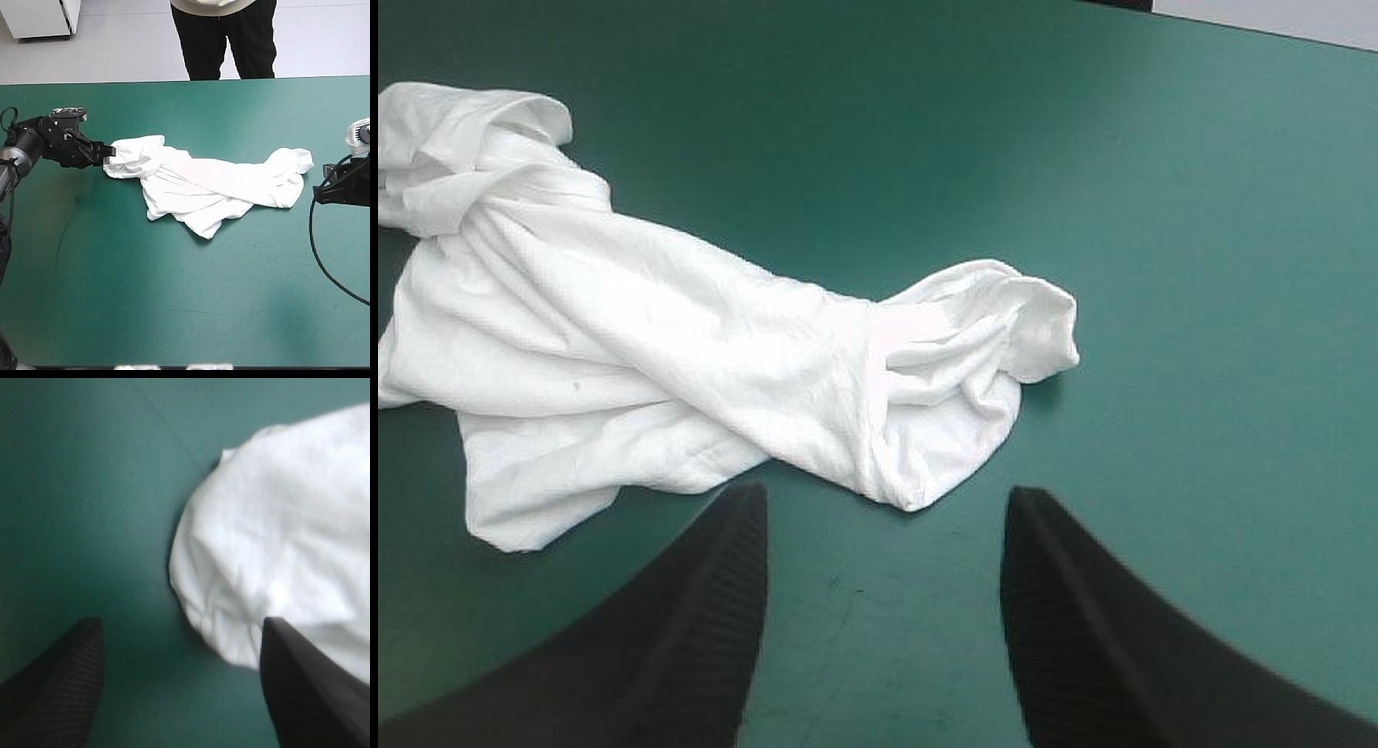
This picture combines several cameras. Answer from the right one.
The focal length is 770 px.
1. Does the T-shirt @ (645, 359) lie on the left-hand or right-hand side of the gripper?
left
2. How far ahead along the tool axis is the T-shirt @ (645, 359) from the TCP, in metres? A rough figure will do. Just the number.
0.32
